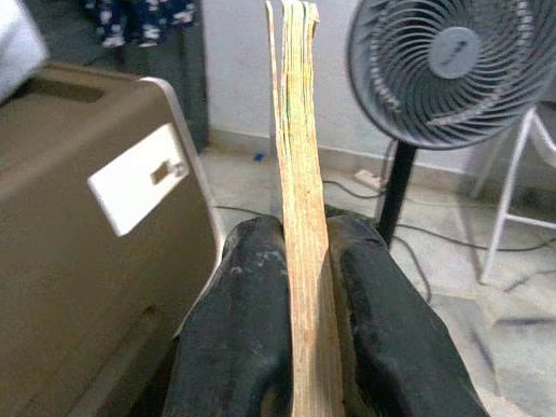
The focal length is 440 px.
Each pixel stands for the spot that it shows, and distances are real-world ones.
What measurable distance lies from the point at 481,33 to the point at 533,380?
2.411ft

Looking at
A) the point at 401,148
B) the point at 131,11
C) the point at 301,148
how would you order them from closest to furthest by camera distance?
the point at 301,148
the point at 401,148
the point at 131,11

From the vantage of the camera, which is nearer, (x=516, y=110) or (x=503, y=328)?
(x=516, y=110)

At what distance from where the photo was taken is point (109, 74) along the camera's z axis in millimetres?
378

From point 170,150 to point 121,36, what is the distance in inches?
27.57

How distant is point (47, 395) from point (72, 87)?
24.1 cm

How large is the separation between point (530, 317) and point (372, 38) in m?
0.820

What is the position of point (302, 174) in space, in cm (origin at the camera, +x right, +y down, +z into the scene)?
(0.6, -0.8, 10.5)

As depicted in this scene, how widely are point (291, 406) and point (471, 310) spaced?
3.590 feet

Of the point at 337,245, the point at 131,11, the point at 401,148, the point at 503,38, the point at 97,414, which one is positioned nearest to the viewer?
the point at 337,245

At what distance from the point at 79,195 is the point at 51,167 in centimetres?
2.5

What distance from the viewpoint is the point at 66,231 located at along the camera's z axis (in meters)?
0.273

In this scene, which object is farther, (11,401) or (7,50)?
(7,50)

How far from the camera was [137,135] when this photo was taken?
13.09 inches

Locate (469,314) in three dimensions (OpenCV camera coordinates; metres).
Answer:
(0.446, 0.247, 1.032)

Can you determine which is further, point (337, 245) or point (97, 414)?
point (97, 414)

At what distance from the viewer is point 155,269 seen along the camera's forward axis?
34.8 cm

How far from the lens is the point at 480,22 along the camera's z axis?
52.6cm

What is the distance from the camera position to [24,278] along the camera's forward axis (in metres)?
0.249

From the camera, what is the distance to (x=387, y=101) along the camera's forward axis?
0.578 meters

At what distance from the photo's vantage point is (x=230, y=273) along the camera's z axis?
7.2 cm

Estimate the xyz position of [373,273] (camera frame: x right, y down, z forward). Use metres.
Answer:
(0.015, 0.011, 0.072)

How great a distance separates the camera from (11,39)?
333mm
